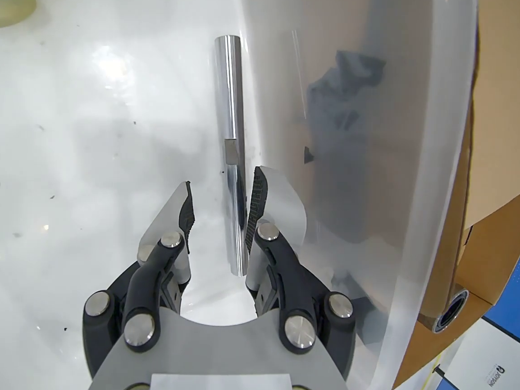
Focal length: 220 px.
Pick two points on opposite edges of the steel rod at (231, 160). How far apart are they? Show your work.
True size: about 15.7 cm
Edges: (227, 35), (236, 275)
Size in the image = sqrt((236 - 227)^2 + (275 - 35)^2) = 240 px
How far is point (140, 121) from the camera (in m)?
0.122
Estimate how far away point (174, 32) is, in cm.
11.4
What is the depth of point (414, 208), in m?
0.066
